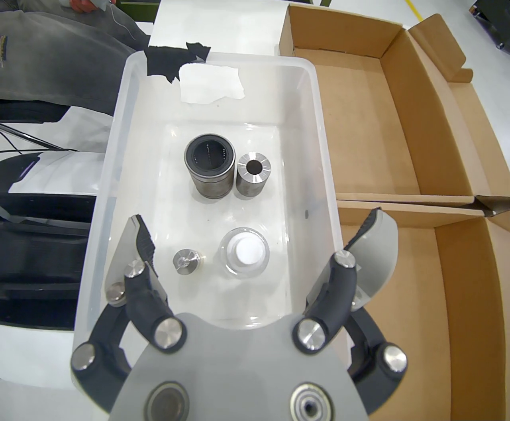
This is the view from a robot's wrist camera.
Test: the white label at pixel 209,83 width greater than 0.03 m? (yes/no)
Yes.
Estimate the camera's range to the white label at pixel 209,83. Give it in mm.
It's about 223 mm away.
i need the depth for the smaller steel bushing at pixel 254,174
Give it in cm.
About 22.4 cm.
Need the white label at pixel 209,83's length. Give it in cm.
Approximately 7.1 cm.
